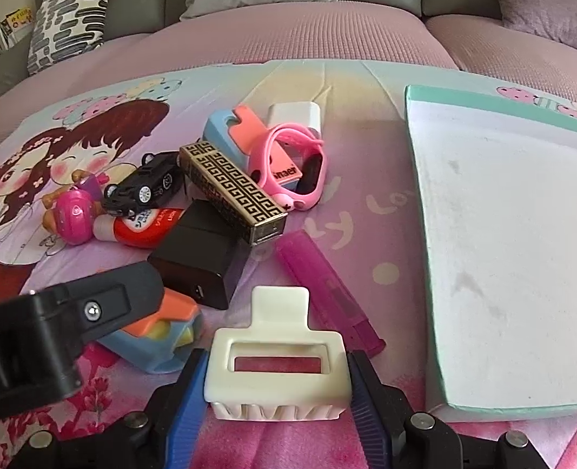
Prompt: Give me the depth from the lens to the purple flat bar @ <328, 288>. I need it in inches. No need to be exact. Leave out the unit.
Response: 6

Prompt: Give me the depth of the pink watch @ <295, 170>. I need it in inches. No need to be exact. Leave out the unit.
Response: 8

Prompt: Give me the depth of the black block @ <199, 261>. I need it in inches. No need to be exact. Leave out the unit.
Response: 6

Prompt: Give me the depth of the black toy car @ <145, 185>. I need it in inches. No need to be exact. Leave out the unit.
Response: 8

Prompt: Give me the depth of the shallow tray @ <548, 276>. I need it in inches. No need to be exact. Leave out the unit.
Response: 6

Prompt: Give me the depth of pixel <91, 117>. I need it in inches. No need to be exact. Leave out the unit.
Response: 14

